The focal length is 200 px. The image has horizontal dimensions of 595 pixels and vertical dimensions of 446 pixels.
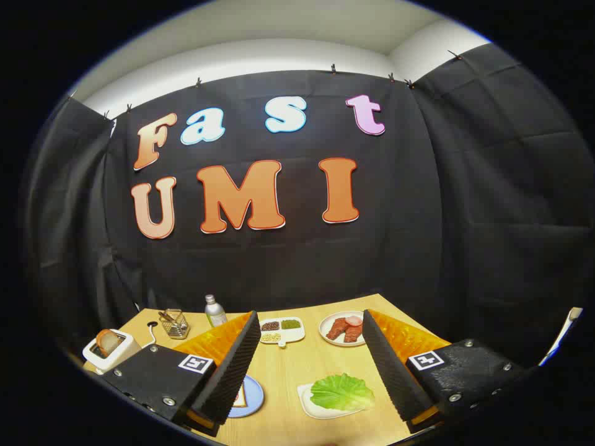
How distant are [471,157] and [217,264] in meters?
1.279

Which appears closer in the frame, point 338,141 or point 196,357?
point 196,357

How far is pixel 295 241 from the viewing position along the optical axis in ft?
2.674

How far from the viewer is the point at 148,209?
0.814 m

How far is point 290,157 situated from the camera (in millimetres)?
803

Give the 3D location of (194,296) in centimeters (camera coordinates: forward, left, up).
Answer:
(83.8, 50.5, -39.9)

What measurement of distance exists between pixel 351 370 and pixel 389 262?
1.925 ft

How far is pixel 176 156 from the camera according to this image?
31.59 inches

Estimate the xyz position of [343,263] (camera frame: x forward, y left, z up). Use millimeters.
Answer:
(821, -192, -195)

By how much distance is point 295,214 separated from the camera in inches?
31.89

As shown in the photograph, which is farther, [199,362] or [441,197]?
[441,197]

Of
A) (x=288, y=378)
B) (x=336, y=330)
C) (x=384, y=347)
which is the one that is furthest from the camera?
(x=336, y=330)

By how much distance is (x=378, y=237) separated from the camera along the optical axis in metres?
0.820

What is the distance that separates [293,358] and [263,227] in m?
0.562

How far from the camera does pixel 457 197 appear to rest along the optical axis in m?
0.701

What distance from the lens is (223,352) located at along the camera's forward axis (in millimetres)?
81

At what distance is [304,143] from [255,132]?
22.4 cm

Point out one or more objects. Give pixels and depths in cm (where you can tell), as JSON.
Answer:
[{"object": "wire basket", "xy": [175, 323]}, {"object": "green lettuce leaf", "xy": [341, 391]}, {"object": "white toaster", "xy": [111, 350]}, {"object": "small bottle", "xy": [214, 310], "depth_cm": 51.2}, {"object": "blue plate", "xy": [251, 397]}, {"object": "small white tray", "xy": [308, 402]}]
